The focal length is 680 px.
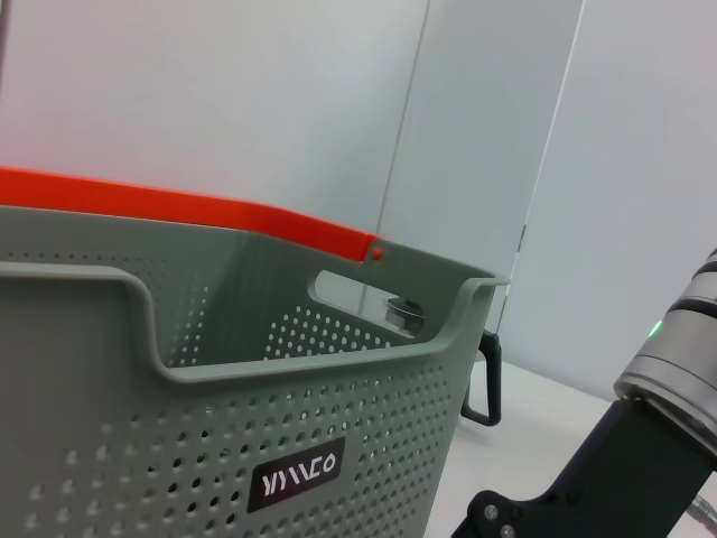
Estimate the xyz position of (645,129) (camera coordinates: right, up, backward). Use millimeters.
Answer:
(400, 196, -936)

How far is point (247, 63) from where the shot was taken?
21.98 inches

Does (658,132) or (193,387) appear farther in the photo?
(658,132)

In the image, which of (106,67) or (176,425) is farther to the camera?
(106,67)

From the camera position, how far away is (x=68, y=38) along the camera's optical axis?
0.453 m

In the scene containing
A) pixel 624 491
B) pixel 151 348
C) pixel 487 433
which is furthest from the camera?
pixel 487 433

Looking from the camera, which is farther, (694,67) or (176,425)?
(694,67)

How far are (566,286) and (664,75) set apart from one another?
0.314 m

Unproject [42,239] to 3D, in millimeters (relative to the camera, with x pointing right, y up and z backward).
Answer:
(-202, 22, -450)

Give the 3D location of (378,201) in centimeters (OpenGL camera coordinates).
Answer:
(2.9, 7.8, -73.4)

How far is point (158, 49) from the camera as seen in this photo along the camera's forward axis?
500mm

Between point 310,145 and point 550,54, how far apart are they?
0.453 metres

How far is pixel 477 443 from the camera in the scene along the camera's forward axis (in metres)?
0.688

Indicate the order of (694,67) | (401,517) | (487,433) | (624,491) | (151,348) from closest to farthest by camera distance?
1. (151,348)
2. (624,491)
3. (401,517)
4. (487,433)
5. (694,67)

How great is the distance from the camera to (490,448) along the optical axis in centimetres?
68.1

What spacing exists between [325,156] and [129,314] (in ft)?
1.503

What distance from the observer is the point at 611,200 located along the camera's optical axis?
968mm

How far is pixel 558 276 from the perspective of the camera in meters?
1.018

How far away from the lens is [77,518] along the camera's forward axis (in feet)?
0.760

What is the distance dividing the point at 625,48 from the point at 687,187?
20.9 centimetres

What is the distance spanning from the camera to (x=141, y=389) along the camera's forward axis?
0.234 metres

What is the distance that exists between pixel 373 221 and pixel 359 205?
34mm

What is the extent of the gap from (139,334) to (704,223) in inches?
33.81
